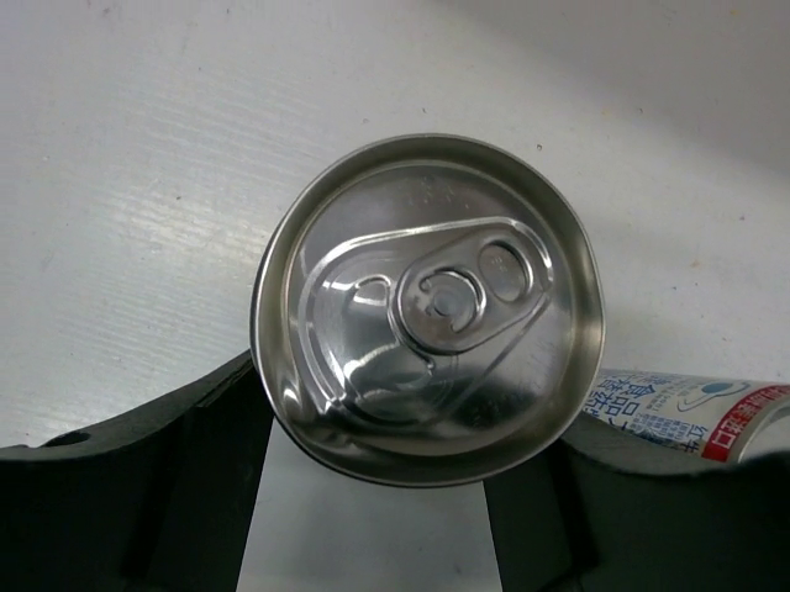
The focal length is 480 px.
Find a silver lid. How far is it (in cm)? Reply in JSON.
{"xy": [428, 305], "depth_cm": 7.8}
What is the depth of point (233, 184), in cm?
21.2
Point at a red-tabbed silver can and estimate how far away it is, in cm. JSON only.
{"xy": [709, 418], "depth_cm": 10.6}
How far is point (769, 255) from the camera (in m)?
0.26
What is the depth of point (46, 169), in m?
0.20
